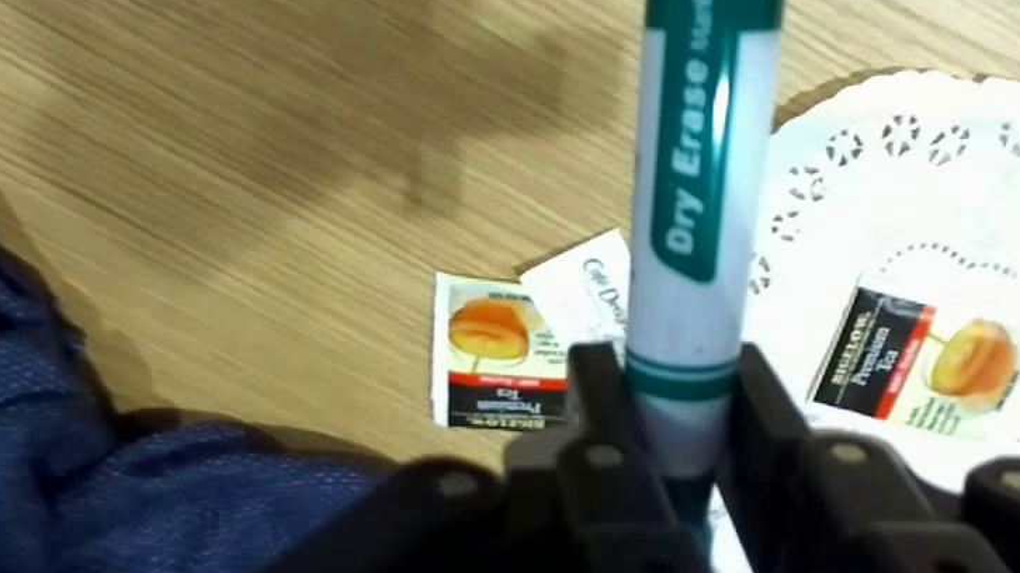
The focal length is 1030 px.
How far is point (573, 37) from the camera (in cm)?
32.6
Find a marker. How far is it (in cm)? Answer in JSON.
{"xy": [713, 72], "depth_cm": 13.0}
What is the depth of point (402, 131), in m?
0.35
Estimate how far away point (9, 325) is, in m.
0.37
